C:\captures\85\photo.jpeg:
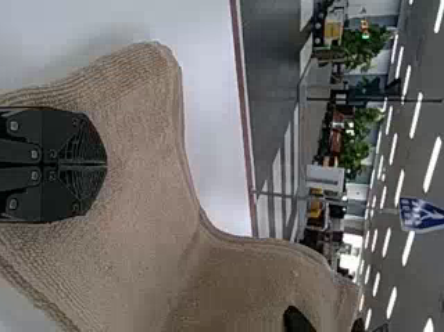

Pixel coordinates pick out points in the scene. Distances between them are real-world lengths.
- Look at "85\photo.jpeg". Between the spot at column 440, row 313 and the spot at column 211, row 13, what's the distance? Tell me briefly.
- Approximately 647.5 cm.
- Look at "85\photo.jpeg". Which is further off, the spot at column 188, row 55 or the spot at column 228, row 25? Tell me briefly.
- Farther: the spot at column 228, row 25
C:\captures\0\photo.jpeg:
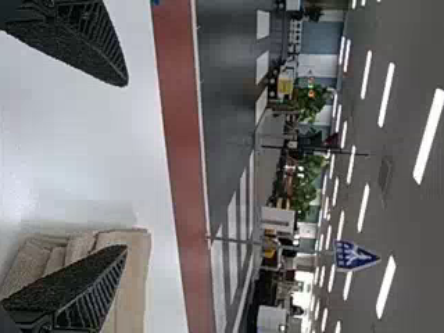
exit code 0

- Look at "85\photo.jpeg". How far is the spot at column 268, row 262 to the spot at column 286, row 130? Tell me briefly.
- Roughly 501.0 cm.
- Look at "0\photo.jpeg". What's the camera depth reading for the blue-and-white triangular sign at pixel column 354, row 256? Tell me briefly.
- Approximately 315.4 cm.
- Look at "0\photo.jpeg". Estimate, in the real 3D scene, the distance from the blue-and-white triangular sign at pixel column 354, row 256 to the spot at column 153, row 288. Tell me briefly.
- About 312.1 cm, straight-line.
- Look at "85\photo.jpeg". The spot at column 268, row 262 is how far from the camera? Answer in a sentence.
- It's roughly 30.2 cm from the lens.
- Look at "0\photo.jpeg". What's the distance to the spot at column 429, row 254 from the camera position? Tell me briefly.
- Maybe 339.2 cm.
